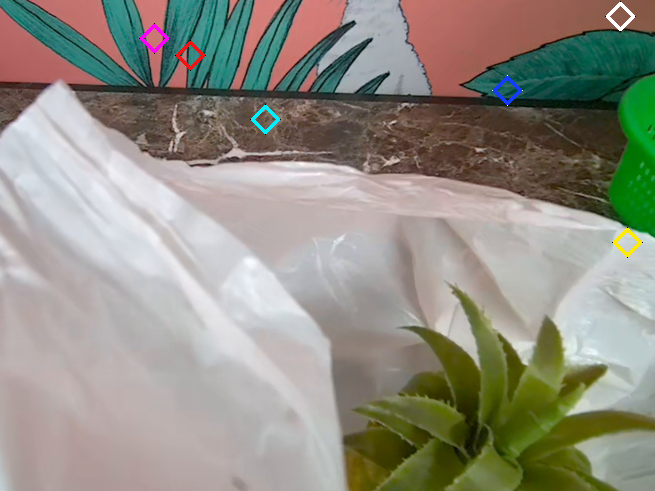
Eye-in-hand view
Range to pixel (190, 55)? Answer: 0.563 m, roughly.
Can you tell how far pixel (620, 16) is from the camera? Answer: About 0.576 m.
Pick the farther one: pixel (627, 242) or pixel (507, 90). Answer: Pixel (507, 90) is further away.
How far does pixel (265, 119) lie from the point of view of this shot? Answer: It's about 0.549 m away.
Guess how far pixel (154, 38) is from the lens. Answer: I'd estimate 0.541 m.
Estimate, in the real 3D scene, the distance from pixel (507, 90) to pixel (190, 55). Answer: I get 0.384 m.
